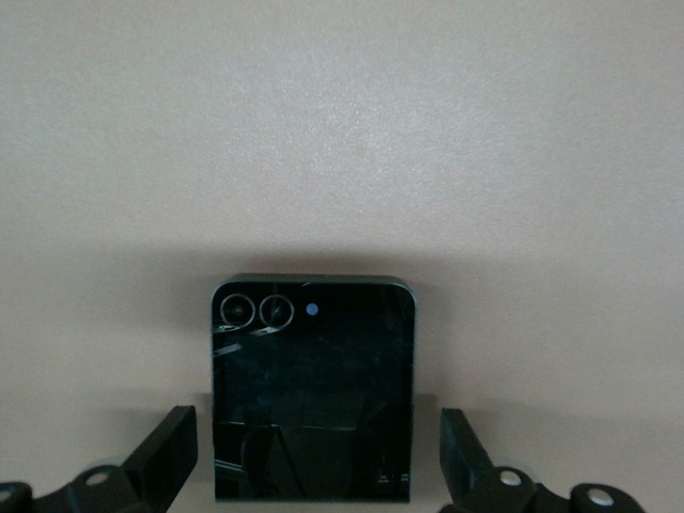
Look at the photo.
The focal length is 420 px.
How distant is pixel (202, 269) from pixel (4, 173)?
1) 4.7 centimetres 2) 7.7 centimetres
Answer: 2
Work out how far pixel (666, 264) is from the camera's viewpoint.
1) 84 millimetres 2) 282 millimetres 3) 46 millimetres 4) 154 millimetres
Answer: 4
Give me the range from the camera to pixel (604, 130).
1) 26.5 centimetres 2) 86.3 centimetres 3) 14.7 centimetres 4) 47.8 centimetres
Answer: 3
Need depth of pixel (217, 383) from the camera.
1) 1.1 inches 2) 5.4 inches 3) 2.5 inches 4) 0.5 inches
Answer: 2
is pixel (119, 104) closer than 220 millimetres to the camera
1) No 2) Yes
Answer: 2
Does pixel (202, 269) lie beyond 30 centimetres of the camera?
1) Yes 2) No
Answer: 2
